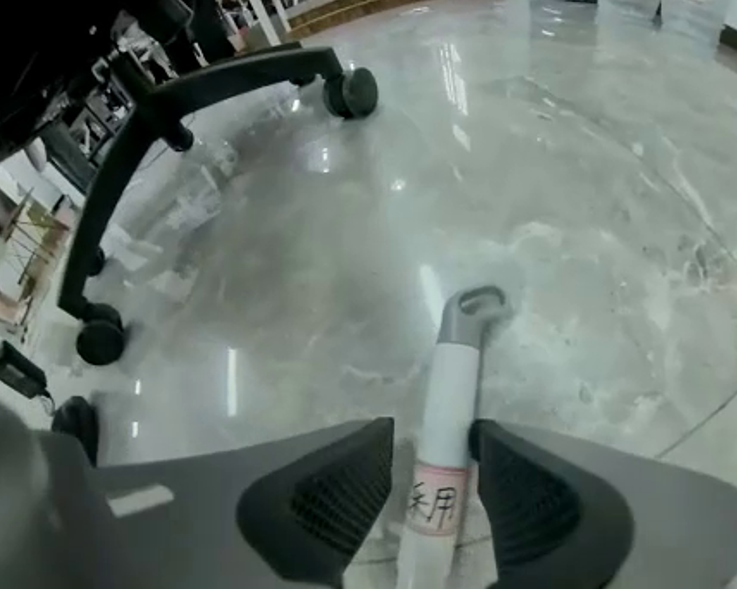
### is pixel (269, 302) nearer to camera compared to pixel (429, 319)
No

### is pixel (271, 297) nearer to camera compared to pixel (334, 381)
No

### How far off is pixel (646, 424) from pixel (271, 297)?
0.24 m

### Judging from the image, how far is pixel (641, 440) from pixel (429, 319)?
0.13 m

### Can you tell how far pixel (434, 307) is from the camera?
0.14 m

### please estimate depth for pixel (641, 440)
0.07 m

